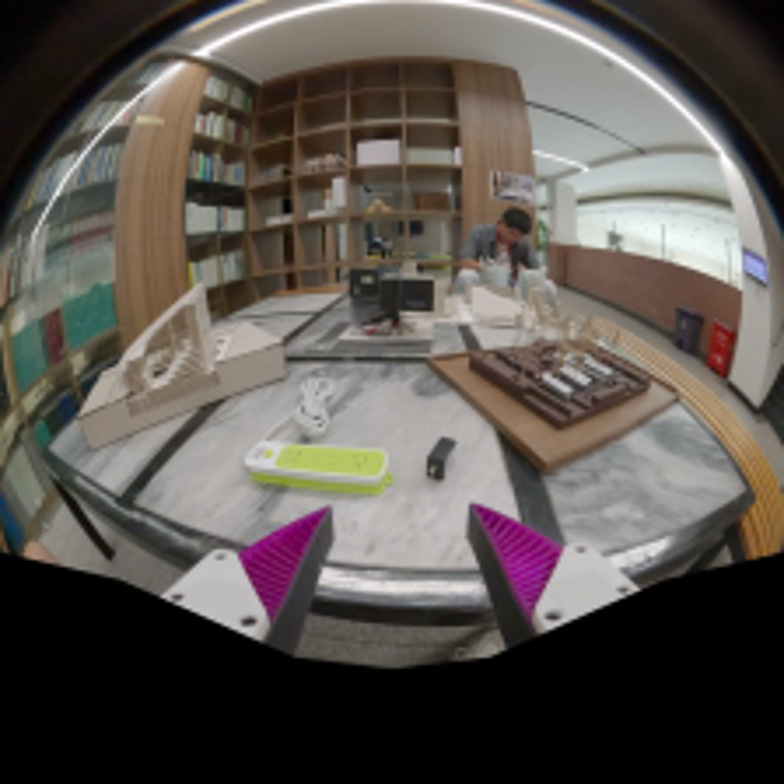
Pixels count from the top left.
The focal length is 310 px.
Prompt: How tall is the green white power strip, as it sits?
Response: ~3.1 cm

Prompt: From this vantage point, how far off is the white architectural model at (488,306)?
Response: ~122.4 cm

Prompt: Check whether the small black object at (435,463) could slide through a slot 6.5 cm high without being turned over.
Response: Yes

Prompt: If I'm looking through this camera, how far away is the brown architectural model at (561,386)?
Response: ~52.8 cm

